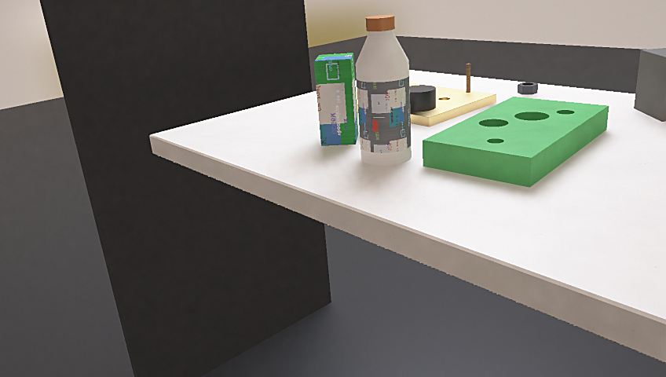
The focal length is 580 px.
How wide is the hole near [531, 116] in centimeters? Approx. 3.8 cm.
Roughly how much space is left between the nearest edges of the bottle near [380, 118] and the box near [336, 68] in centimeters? Approx. 3.7 cm.
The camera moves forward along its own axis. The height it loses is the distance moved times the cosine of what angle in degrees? Approx. 68°.
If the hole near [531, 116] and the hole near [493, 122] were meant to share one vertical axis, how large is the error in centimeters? Approx. 5.1 cm.
